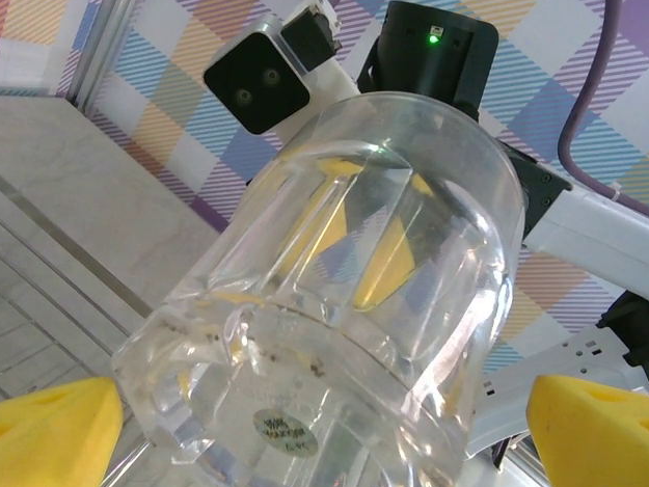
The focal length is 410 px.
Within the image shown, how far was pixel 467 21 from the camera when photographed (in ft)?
0.759

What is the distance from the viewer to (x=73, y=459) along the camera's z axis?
7.5cm

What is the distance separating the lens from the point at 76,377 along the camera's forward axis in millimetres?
385

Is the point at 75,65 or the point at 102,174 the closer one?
the point at 102,174

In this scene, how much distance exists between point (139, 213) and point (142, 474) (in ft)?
1.274

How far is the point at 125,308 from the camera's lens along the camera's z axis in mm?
478

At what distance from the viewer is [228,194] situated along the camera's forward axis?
78.5cm

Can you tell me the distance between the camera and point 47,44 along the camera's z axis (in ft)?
2.183

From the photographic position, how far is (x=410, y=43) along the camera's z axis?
0.237 metres

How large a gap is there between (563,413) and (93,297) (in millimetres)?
493

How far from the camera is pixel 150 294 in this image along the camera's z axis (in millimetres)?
519

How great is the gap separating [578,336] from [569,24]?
1.440 ft

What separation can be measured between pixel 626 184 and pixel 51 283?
2.574 ft

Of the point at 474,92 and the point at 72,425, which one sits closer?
the point at 72,425

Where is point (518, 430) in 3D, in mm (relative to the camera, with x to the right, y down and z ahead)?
(190, 182, 396)

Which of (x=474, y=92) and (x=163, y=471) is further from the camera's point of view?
(x=163, y=471)

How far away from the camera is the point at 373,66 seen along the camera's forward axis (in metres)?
0.259

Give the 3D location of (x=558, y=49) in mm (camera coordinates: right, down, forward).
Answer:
(332, -276, 578)

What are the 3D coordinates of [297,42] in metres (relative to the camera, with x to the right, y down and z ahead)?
(-0.012, -0.092, 0.185)

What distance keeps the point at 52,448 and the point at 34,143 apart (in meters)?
0.673

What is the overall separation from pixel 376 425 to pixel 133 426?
0.379 metres

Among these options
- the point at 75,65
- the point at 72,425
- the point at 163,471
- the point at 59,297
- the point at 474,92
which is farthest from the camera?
the point at 75,65

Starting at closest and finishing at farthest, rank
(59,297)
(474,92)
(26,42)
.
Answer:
(474,92), (59,297), (26,42)
